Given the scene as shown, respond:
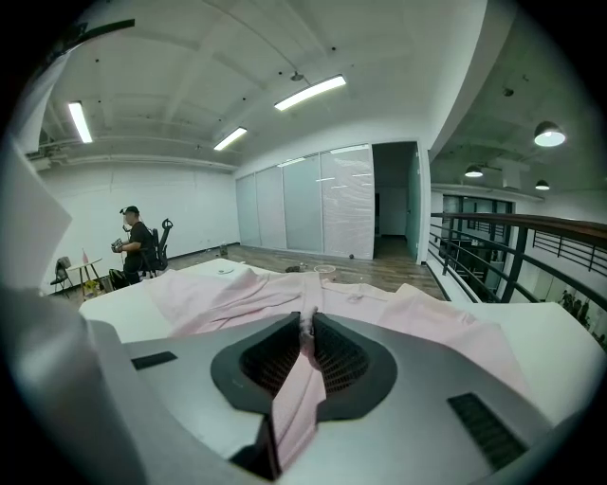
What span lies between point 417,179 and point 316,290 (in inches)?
119.30

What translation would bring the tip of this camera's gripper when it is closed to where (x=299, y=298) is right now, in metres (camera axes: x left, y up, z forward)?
(0.012, -0.060, 0.168)

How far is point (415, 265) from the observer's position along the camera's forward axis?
2245mm

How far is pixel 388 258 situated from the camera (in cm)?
275.6

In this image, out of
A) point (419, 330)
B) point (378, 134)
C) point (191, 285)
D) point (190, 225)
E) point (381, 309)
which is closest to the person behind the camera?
point (419, 330)

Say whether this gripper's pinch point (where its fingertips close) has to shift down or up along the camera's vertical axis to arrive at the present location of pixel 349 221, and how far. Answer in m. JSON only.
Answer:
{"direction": "up", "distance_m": 0.499}

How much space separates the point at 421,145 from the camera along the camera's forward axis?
5.968 ft

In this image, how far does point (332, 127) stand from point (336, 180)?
1.198 meters

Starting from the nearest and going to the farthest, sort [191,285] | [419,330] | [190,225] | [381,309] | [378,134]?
[419,330] < [381,309] < [191,285] < [378,134] < [190,225]

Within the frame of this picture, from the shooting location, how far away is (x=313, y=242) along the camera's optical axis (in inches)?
131.63

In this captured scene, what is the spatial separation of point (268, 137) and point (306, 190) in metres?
2.004

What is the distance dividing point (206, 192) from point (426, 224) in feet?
18.291

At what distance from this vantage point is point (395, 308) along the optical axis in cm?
20.9

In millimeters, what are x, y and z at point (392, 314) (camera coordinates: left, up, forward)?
(-137, -119, 201)

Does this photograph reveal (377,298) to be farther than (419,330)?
Yes

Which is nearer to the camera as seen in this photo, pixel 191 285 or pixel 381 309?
pixel 381 309

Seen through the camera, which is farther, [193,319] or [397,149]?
[397,149]

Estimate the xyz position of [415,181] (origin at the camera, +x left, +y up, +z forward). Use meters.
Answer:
(-2.096, 1.207, 2.276)

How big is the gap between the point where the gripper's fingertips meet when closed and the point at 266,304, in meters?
0.176

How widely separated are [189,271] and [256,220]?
3.947 meters

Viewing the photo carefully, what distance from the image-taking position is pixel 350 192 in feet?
8.918

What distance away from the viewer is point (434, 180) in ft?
11.954

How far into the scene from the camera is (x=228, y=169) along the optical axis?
3.995m

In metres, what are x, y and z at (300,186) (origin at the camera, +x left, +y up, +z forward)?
(0.201, 1.340, 3.217)

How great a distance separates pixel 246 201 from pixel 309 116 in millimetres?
3011

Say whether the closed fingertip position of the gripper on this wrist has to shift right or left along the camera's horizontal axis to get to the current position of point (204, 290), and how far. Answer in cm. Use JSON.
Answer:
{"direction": "left", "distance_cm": 24.5}

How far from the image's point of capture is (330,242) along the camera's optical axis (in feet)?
10.272
